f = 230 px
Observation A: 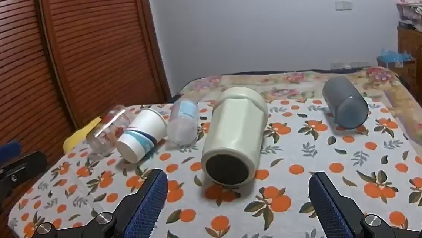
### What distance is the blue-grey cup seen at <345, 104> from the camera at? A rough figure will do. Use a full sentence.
The depth of the blue-grey cup seen at <345, 104> is 34 centimeters.

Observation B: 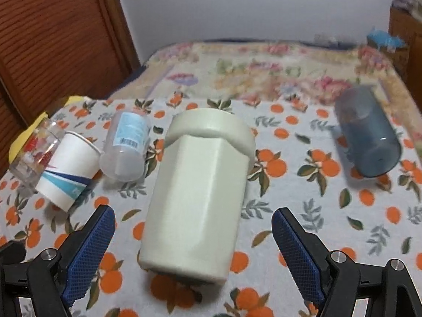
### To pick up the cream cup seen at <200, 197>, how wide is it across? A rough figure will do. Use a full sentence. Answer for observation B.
Measured across, the cream cup seen at <200, 197> comes to 7 centimeters.

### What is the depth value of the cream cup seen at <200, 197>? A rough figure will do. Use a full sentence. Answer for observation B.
The photo places the cream cup seen at <200, 197> at a depth of 16 centimeters.

